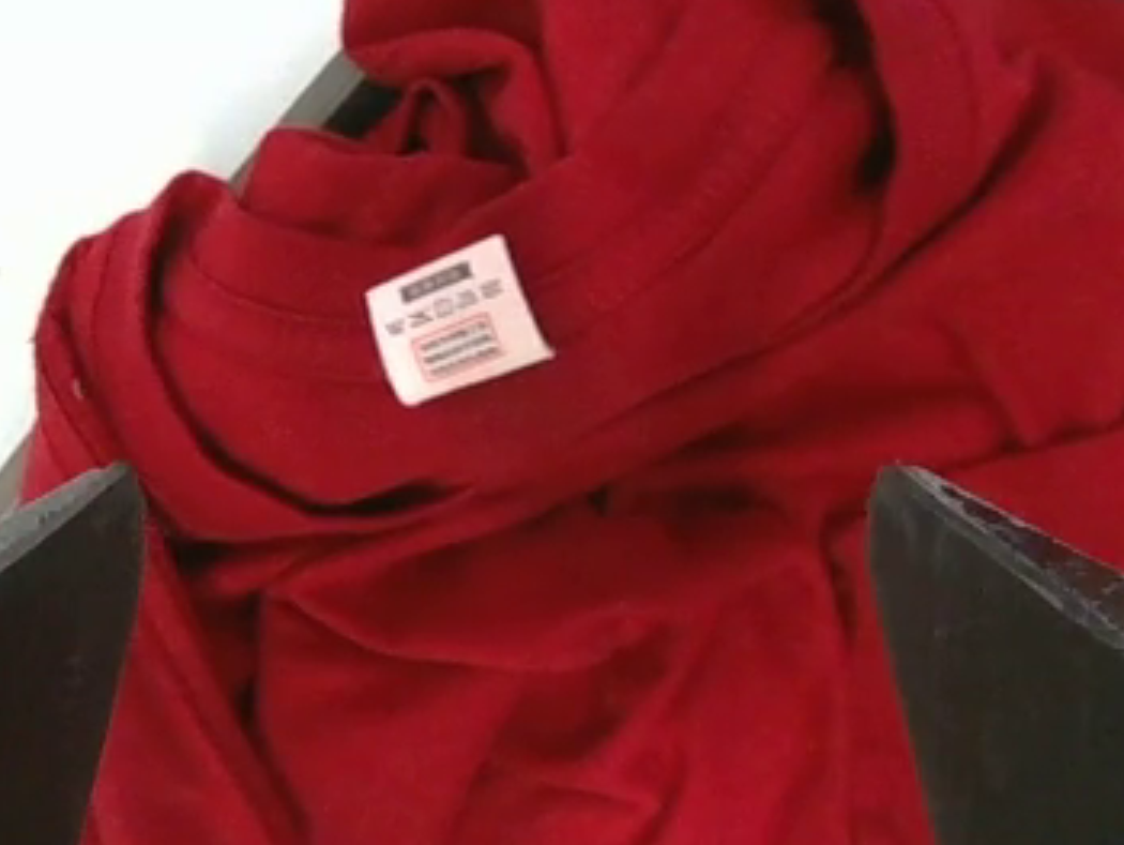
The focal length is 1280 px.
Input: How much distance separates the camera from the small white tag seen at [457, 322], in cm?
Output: approx. 22.6 centimeters
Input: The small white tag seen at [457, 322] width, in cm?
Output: approx. 2.7 centimeters
